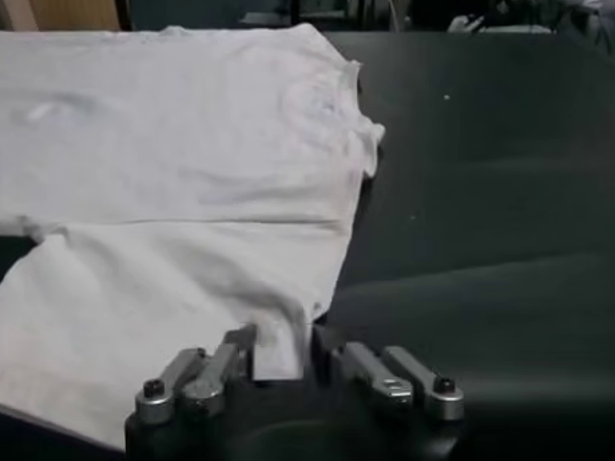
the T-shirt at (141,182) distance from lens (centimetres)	32.3
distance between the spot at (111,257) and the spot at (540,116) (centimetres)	40.0
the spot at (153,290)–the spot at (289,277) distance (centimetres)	7.9
